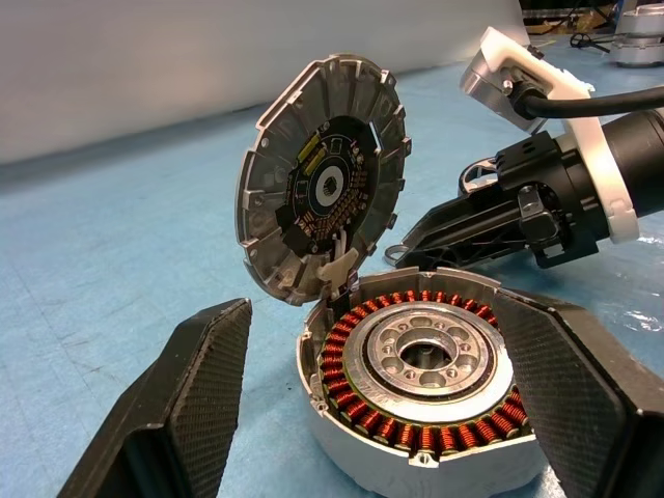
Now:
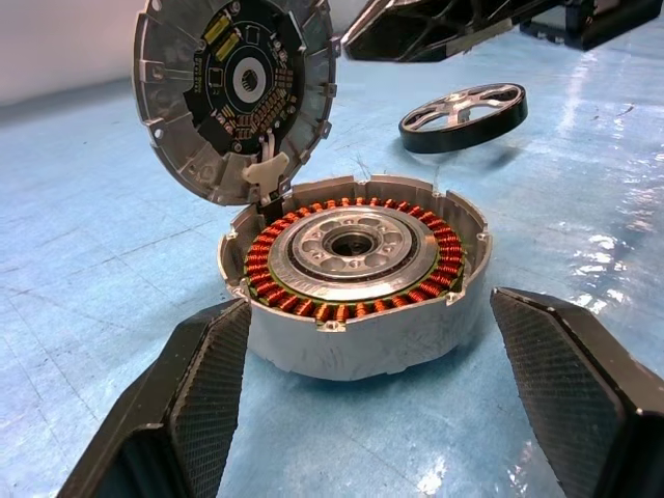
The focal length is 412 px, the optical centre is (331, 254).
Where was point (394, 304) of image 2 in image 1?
[478, 431]
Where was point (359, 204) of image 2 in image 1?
[426, 300]
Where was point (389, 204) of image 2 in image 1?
[456, 302]
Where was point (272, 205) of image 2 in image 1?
[340, 299]
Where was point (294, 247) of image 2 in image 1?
[368, 352]
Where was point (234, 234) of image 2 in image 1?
[308, 334]
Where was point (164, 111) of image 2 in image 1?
[258, 230]
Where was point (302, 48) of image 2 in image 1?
[377, 150]
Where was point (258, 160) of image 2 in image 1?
[331, 257]
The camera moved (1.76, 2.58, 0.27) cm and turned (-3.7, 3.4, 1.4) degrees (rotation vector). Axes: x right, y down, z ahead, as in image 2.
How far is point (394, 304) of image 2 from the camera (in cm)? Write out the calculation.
Same point in image 1: (478, 431)
Lens distortion: small
Without the rotation = (478, 431) rotated by (3.7, -3.4, -1.4) degrees = (452, 394)
Disparity in y = 394 - 304 = 90 px
Pixels from centre = 394 - 254 = 140 px
Depth = (focal length * move down - pixels from centre * move ahead) / disparity = (412 * 2.58 - 140 * 0.27) / 90 = (1062.96 - 37.8) / 90 = 1025.16 / 90 = 11.4 cm
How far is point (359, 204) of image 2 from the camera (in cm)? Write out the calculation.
Same point in image 1: (426, 300)
Lens distortion: small
Without the rotation = (426, 300) rotated by (3.7, -3.4, -1.4) degrees = (401, 271)
Disparity in y = 271 - 204 = 67 px
Pixels from centre = 271 - 254 = 17 px
Depth = (focal length * move down - pixels from centre * move ahead) / disparity = (412 * 2.58 - 17 * 0.27) / 67 = (1062.96 - 4.59) / 67 = 1058.37 / 67 = 15.8 cm
